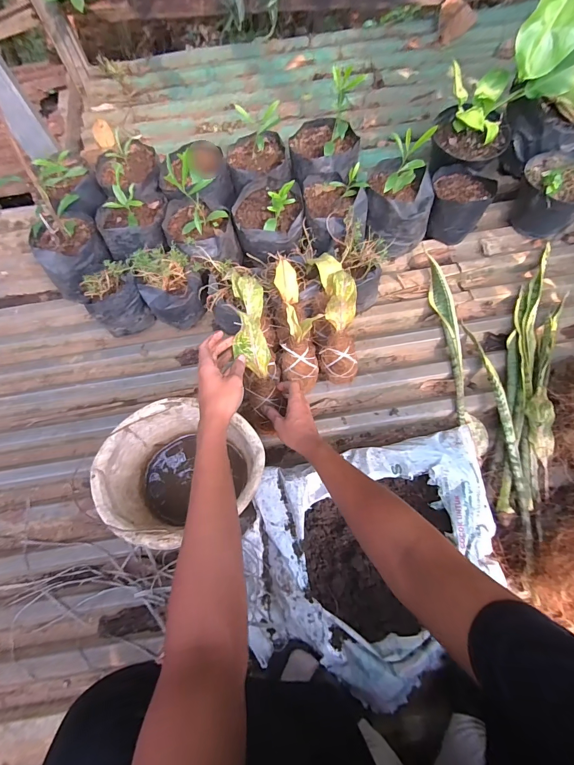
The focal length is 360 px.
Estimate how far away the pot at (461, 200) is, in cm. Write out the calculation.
Edges: (456, 164), (456, 245)
Physical span ≈ 19.1 cm
Apparent span = 245 − 164 = 81 px
Distance from the camera = focal length × physical span ÷ apparent span = 360 × 19.1 ÷ 81 = 84.9 cm
